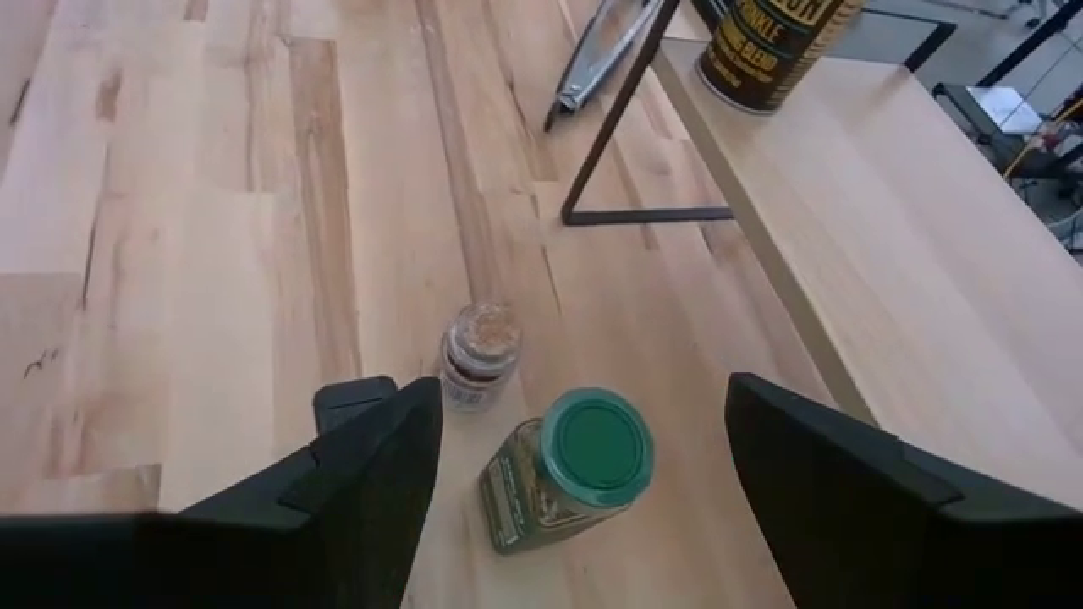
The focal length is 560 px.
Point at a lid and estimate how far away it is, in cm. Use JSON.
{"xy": [596, 433], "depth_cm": 20.0}
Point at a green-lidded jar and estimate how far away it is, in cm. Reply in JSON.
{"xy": [566, 474], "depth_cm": 18.9}
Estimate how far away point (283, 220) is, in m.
0.337
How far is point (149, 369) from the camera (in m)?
0.270
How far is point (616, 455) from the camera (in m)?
0.197
